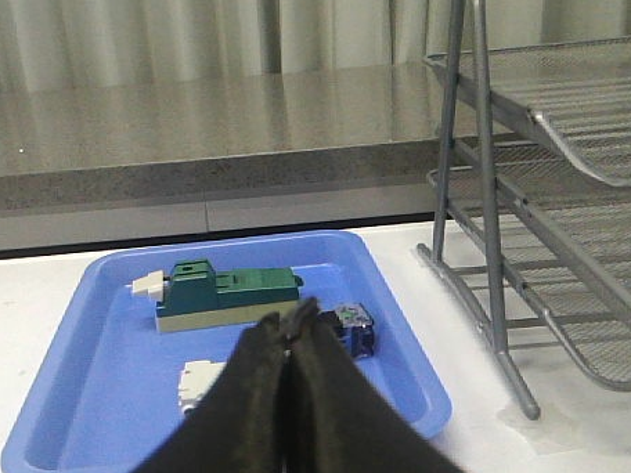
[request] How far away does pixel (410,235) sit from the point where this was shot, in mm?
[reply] 736 millimetres
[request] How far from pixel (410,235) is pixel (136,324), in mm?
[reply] 309 millimetres
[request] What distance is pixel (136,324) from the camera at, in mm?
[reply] 580 millimetres
